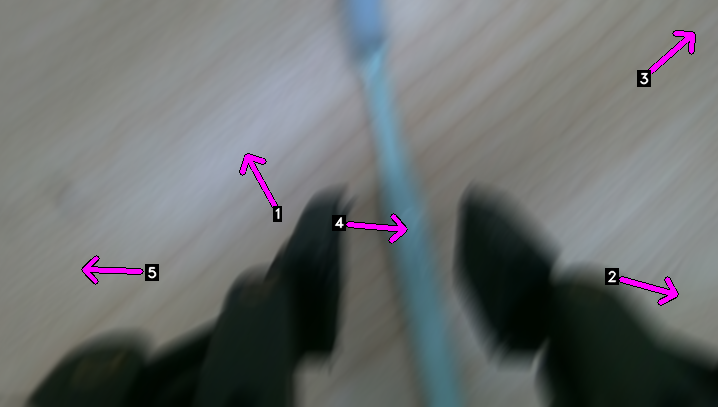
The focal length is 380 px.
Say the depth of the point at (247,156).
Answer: 129mm
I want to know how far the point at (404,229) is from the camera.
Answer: 130mm
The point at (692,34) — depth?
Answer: 128mm
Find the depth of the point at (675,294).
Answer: 140mm
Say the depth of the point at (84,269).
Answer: 133mm
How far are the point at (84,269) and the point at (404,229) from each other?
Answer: 113mm
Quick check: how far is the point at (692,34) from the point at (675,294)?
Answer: 93mm
